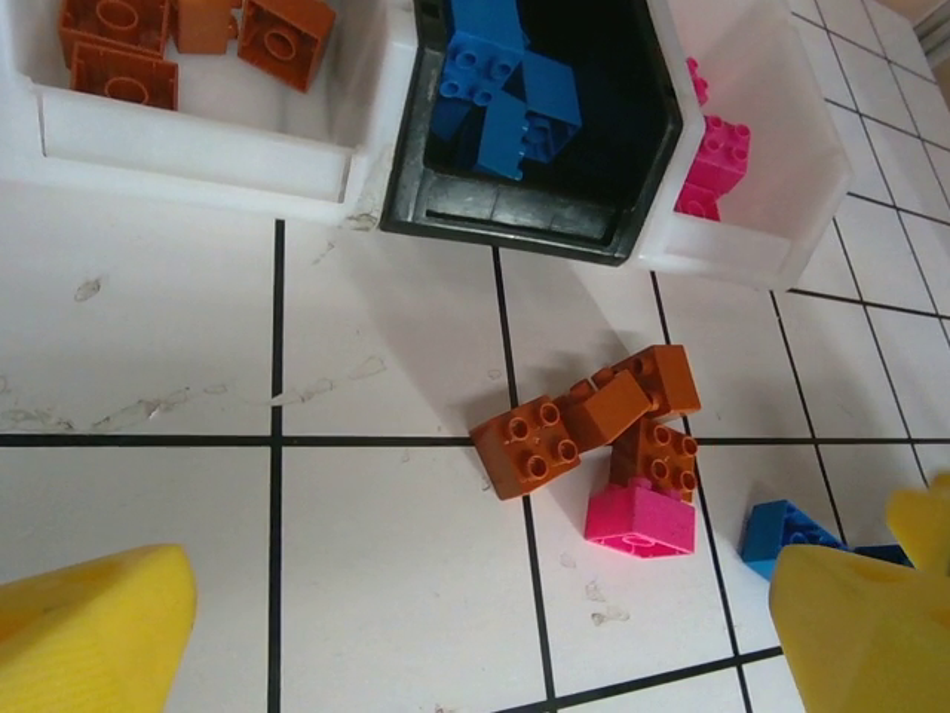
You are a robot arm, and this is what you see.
Input: Suppose the robot picks up the orange-brown brick at (526, 449), then the pink lego at (698, 201). Which way does its hand move between the picks, right or left?
A) right
B) left
Output: A
Input: If the blue lego at (777, 523) were pushed directly toward the centre of the photo, which way would it move in the image, left or right?
A) right
B) left
Output: B
Input: Under the convention that brightness falls off with distance from the lens in a depth image, which object shows up more dimly, the magenta-pink lego at (634, 520) or the pink lego at (698, 201)?
A) the magenta-pink lego
B) the pink lego
Output: B
Input: If you extend the line from the orange-brown brick at (526, 449) through the pink lego at (698, 201) beyond the pink lego at (698, 201), does it keep heading left or right horizontally?
A) right
B) left
Output: A
Input: If this photo were mirrored horizontally, which would appear on the right, the magenta-pink lego at (634, 520) or the blue lego at (777, 523)?
A) the blue lego
B) the magenta-pink lego
Output: B
Input: If you rotated this photo by 180 degrees, would the blue lego at (777, 523) be the higher of the two, compared with the pink lego at (698, 201)?
A) yes
B) no
Output: A
